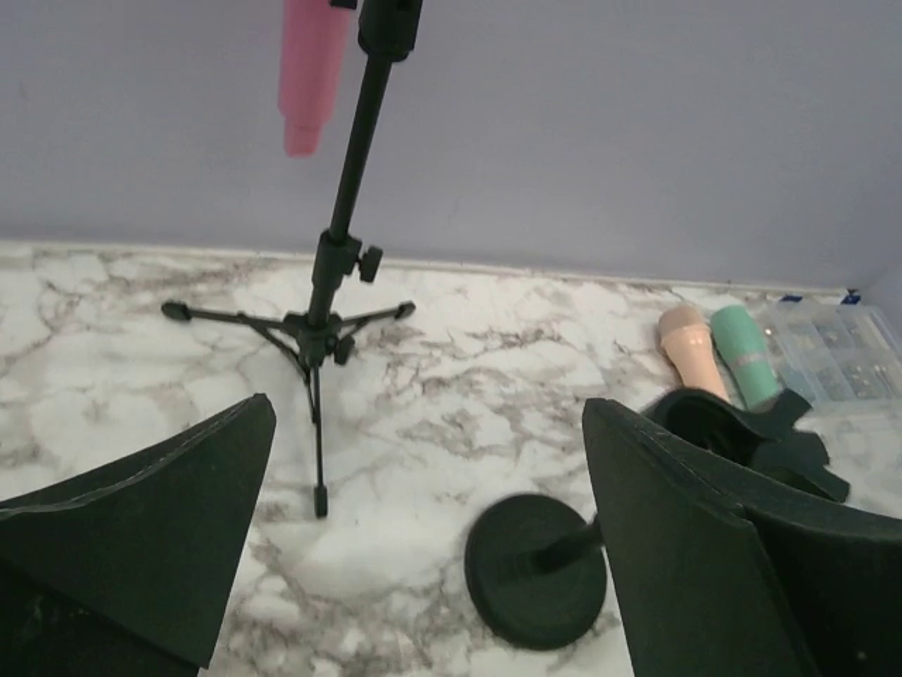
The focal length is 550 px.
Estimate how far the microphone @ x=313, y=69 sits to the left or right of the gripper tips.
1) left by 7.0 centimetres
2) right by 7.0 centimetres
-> 1
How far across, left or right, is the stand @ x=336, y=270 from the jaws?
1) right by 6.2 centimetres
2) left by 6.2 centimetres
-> 2
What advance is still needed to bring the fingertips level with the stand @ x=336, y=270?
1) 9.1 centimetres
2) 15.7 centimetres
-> 2
